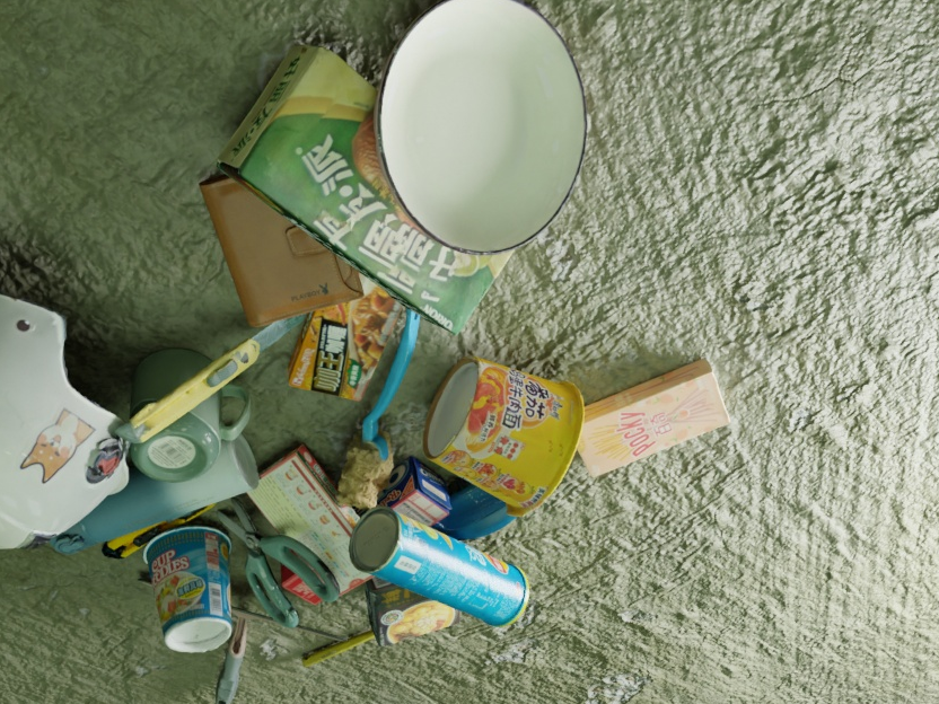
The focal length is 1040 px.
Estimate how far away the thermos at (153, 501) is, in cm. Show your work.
Edge pixels: (51, 540), (257, 469)
Real size across the line of sight ≈ 22.1 cm
Apparent size = √((257 - 51)² + (540 - 469)²) = 218 px
Distance = focal length · real size / apparent size = 1040 · 22.1 / 218 = 105.4 cm
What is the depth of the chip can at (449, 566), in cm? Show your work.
Edge pixels: (354, 530), (525, 606)
Real size across the line of sight ≈ 19.6 cm
Apparent size = √((525 - 354)² + (606 - 530)²) = 187 px
Distance = focal length · real size / apparent size = 1040 · 19.6 / 187 = 109.0 cm
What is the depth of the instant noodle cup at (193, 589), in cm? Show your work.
Edge pixels: (190, 525), (189, 652)
Real size across the line of sight ≈ 13.7 cm
Apparent size = √((190 - 189)² + (652 - 525)²) = 127 px
Distance = focal length · real size / apparent size = 1040 · 13.7 / 127 = 112.2 cm
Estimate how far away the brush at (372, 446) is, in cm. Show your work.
Edge pixels: (420, 318), (345, 506)
Real size across the line of sight ≈ 19.8 cm
Apparent size = √((420 - 345)² + (506 - 318)²) = 202 px
Distance = focal length · real size / apparent size = 1040 · 19.8 / 202 = 101.9 cm
